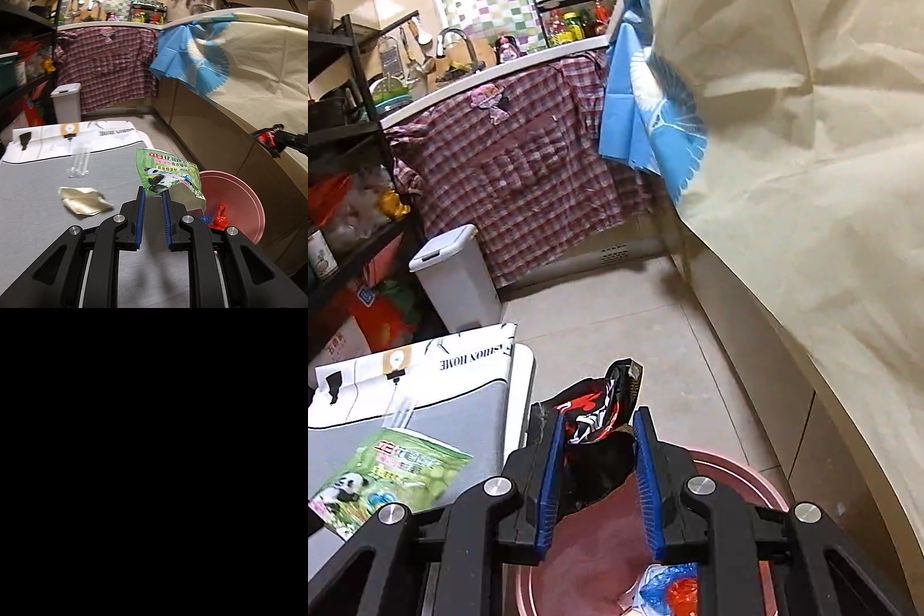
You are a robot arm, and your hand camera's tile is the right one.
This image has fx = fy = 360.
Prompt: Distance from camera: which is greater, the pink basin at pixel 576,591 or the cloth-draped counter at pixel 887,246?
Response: The pink basin.

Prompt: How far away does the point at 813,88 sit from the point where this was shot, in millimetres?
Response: Around 150 mm.

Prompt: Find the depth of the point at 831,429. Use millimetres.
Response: Around 280 mm.

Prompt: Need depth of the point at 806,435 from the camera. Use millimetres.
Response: Around 346 mm.

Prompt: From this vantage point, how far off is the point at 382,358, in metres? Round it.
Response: Around 0.48 m.

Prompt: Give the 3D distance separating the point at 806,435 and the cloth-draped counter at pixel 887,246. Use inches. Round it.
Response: Around 12 in.

